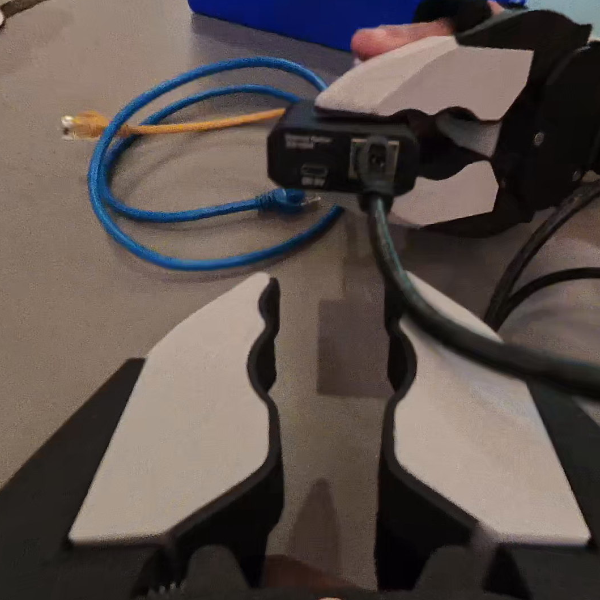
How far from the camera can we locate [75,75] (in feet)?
1.259

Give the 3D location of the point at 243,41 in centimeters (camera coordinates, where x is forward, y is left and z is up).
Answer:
(41.3, 4.6, 22.7)

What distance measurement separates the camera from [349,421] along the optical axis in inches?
8.38

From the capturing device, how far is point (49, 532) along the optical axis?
0.065 m

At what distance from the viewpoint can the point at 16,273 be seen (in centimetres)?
27.1

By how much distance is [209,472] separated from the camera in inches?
2.79

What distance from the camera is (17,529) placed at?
65 millimetres

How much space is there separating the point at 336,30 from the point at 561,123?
252 mm

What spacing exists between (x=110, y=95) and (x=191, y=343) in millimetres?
337

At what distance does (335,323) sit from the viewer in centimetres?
24.4

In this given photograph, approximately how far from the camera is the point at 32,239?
28.5 centimetres

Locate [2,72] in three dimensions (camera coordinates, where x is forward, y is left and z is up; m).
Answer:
(0.388, 0.231, 0.179)

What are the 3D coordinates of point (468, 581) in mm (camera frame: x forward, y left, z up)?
(54, -21, -35)

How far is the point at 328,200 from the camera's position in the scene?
0.976 feet
